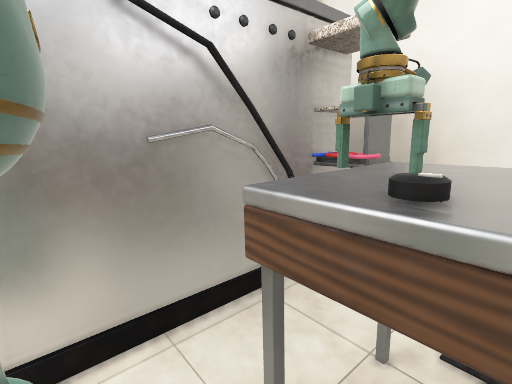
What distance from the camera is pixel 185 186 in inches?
53.21

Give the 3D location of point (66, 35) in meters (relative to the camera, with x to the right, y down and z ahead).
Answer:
(-0.653, -0.539, 0.987)

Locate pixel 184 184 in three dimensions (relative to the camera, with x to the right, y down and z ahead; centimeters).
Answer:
(-33.6, -3.5, 134.7)

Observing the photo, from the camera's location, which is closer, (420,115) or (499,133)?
(420,115)

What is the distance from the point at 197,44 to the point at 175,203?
73.0cm

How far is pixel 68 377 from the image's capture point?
3.632 feet

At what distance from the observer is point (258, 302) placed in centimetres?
158.5

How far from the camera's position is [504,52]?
200.1cm

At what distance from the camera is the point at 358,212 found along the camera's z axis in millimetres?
422

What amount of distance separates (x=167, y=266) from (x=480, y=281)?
124.9 cm

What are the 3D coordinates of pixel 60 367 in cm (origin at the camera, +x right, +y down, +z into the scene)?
(-74.0, 66.4, 108.4)

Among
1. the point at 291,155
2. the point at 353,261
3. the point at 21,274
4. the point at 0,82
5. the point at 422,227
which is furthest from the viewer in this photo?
the point at 291,155

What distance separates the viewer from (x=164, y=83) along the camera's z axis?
4.016 feet

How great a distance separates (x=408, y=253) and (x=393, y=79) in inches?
9.29

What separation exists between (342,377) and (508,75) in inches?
89.88

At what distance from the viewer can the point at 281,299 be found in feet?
2.212

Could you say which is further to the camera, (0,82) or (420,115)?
(420,115)

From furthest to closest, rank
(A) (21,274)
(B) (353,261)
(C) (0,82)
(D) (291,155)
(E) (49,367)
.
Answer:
1. (D) (291,155)
2. (E) (49,367)
3. (A) (21,274)
4. (B) (353,261)
5. (C) (0,82)

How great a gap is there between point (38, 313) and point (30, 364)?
179 mm

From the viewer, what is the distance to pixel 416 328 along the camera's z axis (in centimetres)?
38.5

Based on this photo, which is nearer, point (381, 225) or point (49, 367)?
point (381, 225)

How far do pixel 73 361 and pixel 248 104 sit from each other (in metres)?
1.345

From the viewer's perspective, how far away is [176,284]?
1.390m
